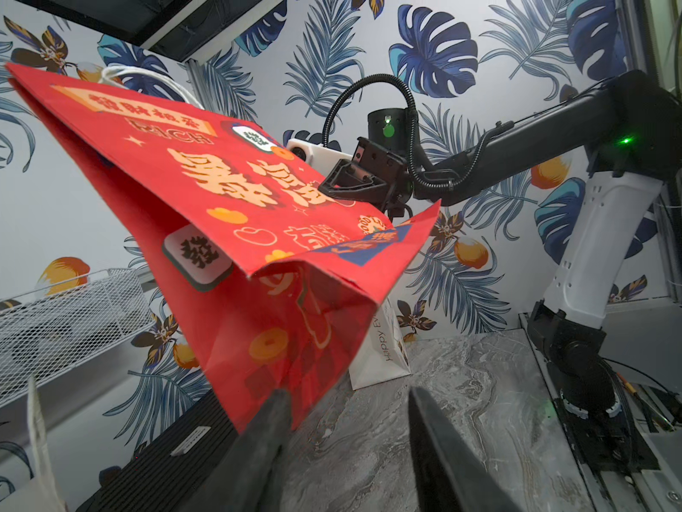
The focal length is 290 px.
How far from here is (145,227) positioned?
0.135m

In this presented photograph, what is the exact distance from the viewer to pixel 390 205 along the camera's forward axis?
1.010 feet

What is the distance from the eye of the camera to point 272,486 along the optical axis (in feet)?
0.270

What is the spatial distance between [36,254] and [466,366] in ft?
2.779

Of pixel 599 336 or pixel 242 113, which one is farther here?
pixel 242 113

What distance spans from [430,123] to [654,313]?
59.2cm

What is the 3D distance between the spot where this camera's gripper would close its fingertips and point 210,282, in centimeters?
8.8

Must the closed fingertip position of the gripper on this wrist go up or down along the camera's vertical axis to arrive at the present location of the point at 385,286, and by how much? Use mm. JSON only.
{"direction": "up", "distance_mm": 37}

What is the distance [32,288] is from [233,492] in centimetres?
68.5

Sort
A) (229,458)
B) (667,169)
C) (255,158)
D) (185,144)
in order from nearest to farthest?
(229,458) < (185,144) < (255,158) < (667,169)

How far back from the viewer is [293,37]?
0.762 metres

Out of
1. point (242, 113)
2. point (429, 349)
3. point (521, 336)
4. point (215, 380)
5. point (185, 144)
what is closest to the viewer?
point (215, 380)

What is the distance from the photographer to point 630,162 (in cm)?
32.3

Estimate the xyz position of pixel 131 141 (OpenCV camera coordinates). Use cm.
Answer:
(-9.9, -5.1, 13.6)

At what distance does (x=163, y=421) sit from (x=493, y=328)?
82.3 centimetres

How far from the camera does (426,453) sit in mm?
77

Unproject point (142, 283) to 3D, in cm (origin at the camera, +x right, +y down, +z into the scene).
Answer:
(-43.9, 5.6, 65.2)

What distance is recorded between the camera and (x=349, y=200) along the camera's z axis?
0.267m

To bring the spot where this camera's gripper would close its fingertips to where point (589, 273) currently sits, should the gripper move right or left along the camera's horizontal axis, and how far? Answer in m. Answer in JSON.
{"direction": "right", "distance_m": 0.321}

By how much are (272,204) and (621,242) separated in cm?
43.1

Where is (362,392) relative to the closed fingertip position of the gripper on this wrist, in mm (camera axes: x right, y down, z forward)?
(45, 241, 561)

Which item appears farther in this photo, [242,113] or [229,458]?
[242,113]

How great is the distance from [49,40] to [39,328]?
582 millimetres

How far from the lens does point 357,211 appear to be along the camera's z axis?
0.252 m

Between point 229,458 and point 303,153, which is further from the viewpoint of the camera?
point 303,153

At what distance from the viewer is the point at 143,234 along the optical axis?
0.440 ft

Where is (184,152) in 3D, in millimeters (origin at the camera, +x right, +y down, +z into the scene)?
(-86, -53, 157)
